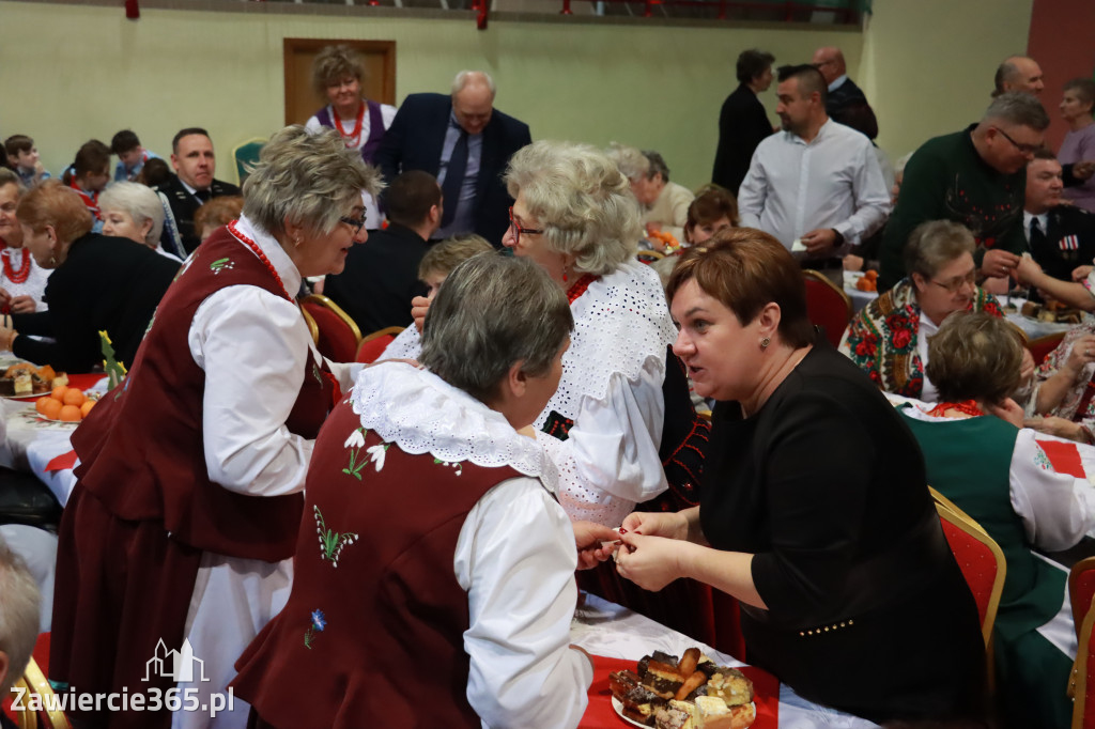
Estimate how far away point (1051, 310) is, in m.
4.727
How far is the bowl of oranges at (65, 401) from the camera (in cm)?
321.5
